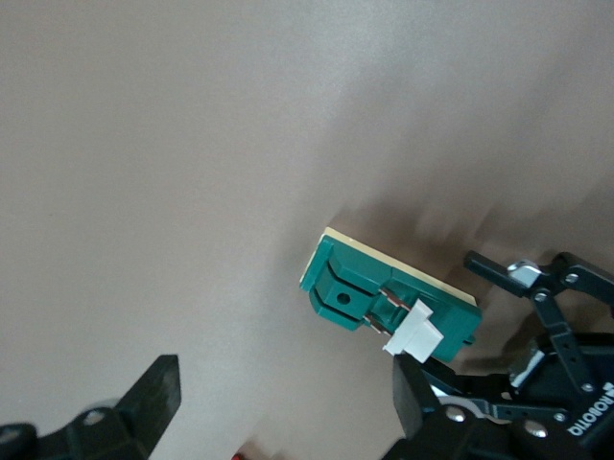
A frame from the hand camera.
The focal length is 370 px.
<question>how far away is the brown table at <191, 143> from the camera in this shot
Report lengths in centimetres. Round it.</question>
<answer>That's 27 centimetres.</answer>
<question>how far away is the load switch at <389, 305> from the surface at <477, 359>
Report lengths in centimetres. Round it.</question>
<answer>Estimated: 9 centimetres.</answer>
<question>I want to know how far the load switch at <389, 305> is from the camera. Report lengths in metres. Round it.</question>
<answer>The load switch at <389, 305> sits about 0.25 metres away.</answer>
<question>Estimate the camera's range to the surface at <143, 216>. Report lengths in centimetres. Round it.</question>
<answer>30 centimetres or so.</answer>
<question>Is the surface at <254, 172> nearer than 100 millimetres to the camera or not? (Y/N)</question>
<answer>N</answer>
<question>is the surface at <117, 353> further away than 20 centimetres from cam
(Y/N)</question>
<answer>Y</answer>
